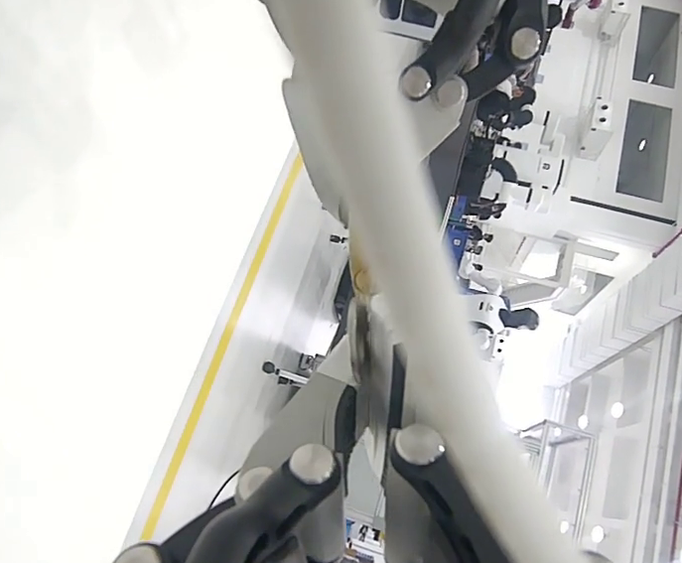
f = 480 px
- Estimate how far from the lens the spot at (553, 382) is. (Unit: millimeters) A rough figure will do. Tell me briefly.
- It's roughly 6386 millimeters from the lens.
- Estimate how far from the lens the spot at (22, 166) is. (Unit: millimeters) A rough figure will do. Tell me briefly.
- It's roughly 259 millimeters from the lens.
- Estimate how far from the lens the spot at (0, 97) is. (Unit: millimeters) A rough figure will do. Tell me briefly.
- It's roughly 239 millimeters from the lens.
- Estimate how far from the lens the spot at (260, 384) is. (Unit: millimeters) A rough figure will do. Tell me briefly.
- It's roughly 2673 millimeters from the lens.
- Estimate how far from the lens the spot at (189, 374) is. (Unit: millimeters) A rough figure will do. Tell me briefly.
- It's roughly 474 millimeters from the lens.
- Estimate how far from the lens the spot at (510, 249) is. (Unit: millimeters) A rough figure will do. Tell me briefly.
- It's roughly 6158 millimeters from the lens.
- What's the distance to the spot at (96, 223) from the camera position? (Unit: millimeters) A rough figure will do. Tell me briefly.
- The depth is 319 millimeters.
